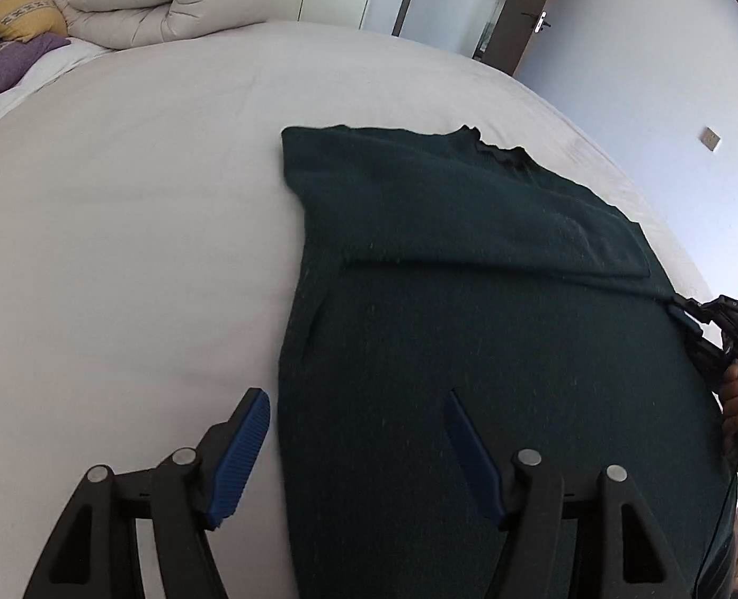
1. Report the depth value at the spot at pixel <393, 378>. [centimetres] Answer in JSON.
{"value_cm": 15}
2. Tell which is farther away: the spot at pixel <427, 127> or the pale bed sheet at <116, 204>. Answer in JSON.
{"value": "spot at pixel <427, 127>"}
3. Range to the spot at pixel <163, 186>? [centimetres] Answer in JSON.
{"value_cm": 19}
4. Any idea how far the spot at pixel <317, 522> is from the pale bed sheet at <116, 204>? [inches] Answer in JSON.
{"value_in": 9}
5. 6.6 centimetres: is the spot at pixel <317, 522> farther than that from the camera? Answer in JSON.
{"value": true}
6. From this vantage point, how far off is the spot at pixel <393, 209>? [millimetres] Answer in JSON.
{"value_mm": 219}
